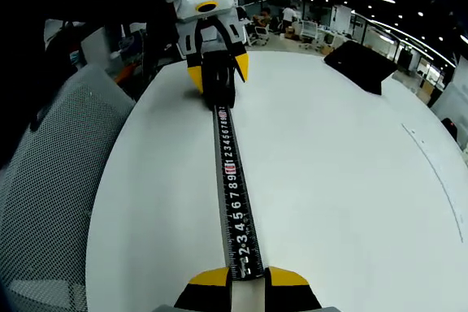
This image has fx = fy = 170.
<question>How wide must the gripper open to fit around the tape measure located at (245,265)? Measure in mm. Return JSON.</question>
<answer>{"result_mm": 26}</answer>
